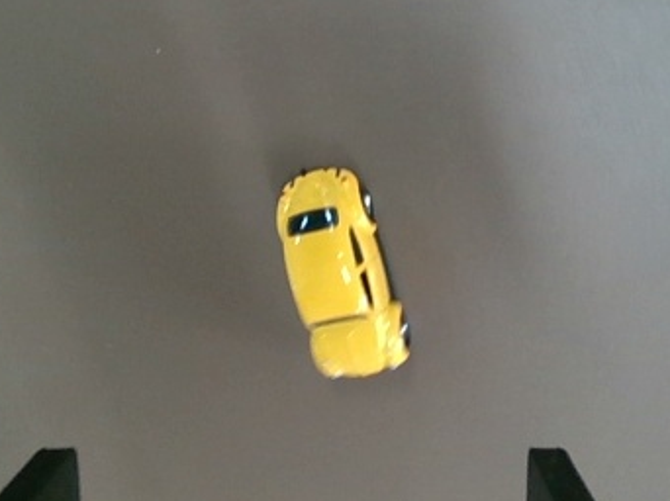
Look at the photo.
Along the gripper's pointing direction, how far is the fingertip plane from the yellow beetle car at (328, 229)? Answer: 19.7 centimetres
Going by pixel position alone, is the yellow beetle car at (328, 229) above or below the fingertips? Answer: above
